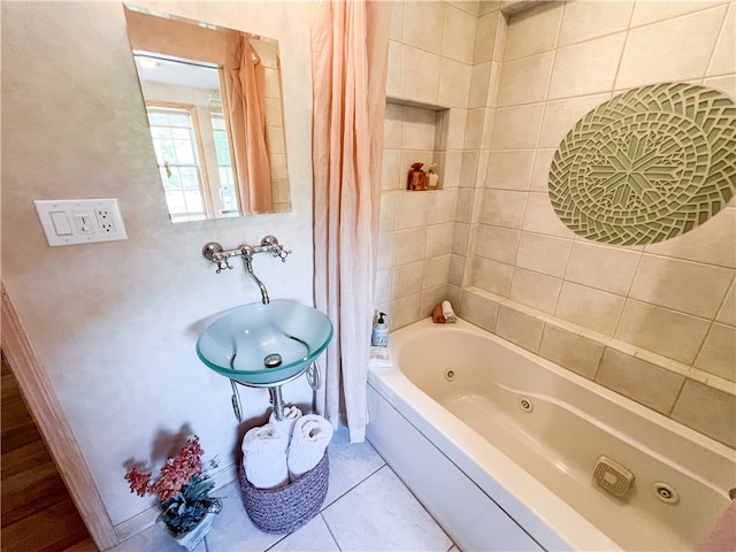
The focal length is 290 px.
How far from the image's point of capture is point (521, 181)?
1.43 metres

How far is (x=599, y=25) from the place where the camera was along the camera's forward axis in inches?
43.5

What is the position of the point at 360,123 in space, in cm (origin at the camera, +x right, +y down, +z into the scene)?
(-3, -54, 102)

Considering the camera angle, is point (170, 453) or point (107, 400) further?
point (170, 453)

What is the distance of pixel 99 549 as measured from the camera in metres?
1.07

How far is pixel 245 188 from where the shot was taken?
1.03 m

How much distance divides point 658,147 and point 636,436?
111 centimetres

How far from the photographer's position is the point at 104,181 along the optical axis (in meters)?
0.80

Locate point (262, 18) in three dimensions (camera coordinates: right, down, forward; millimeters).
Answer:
(-336, -820, 923)

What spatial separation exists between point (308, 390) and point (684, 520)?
1.52 meters

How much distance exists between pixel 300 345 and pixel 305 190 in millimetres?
609

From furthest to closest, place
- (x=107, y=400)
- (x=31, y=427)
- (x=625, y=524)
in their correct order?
(x=31, y=427) → (x=625, y=524) → (x=107, y=400)

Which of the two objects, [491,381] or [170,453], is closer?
[170,453]

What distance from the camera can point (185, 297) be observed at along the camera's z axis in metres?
1.01

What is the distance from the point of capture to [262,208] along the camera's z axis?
1075mm

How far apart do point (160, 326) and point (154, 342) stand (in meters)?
0.06

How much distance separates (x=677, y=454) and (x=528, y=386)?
54 centimetres

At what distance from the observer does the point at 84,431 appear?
93 centimetres

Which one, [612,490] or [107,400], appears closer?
[107,400]

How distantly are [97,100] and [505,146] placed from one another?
1.59 m

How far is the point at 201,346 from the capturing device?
3.06 ft

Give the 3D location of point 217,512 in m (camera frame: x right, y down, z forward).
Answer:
(-0.58, 0.91, 1.11)

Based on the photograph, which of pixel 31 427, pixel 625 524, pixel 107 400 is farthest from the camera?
pixel 31 427
